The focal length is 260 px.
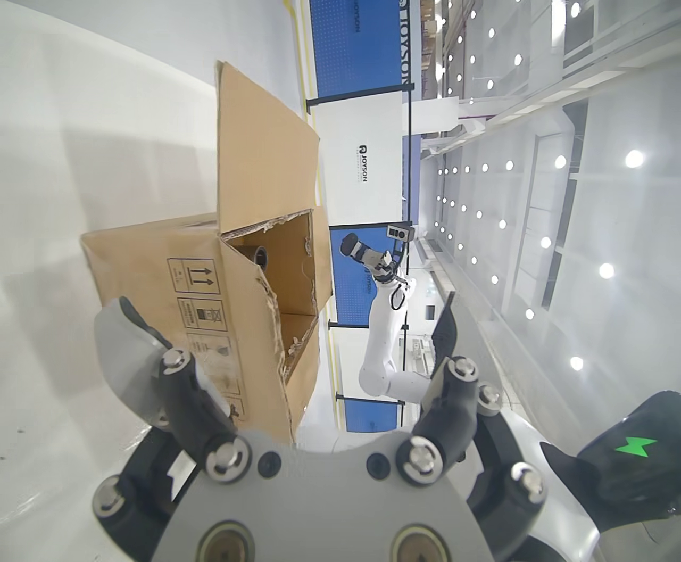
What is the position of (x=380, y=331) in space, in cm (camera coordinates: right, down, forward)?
(15.8, 13.2, 72.8)

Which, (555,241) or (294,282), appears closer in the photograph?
(294,282)

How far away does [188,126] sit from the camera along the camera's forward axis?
0.374 m

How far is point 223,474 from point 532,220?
617.0cm

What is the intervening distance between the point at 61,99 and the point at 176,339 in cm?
25.3

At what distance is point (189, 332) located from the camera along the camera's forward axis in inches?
9.80

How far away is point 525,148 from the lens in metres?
4.671

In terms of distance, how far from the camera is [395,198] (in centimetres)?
295.4

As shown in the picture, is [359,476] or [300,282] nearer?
[359,476]

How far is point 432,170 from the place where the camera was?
672.7cm

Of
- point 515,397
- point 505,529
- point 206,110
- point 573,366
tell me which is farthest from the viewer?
point 515,397

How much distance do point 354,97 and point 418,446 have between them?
3387 millimetres

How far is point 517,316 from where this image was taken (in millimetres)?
4959

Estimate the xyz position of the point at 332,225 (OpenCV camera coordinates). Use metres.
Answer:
(0.094, -0.768, 3.282)

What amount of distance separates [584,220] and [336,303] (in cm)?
398.4

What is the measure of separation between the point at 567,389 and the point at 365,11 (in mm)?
5687

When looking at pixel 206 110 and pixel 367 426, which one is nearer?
pixel 206 110

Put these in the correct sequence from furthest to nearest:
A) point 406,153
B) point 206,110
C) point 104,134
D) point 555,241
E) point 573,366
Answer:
1. point 555,241
2. point 573,366
3. point 406,153
4. point 206,110
5. point 104,134

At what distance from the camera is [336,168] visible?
300.3 centimetres

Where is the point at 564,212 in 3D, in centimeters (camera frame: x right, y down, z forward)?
(393.5, -120.2, 396.3)

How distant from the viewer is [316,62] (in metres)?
2.678

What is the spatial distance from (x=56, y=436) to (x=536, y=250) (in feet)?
19.913

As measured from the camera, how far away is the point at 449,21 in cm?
448.8
